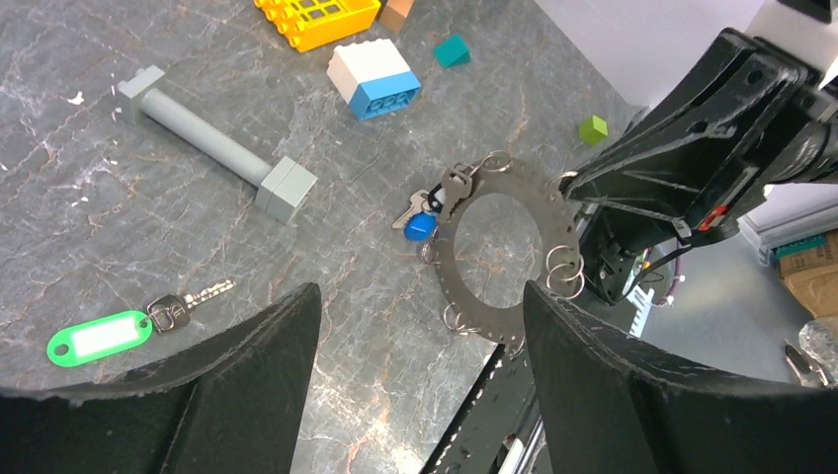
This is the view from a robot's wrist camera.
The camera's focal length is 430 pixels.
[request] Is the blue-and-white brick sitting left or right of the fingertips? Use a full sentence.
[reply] With respect to the fingers, the blue-and-white brick is located on the left.
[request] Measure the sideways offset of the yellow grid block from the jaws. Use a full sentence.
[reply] To be in line with the yellow grid block, the fingertips should slide 9.5 centimeters left.
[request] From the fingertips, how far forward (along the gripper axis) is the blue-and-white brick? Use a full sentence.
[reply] The axial distance from the jaws to the blue-and-white brick is 27.3 centimeters.
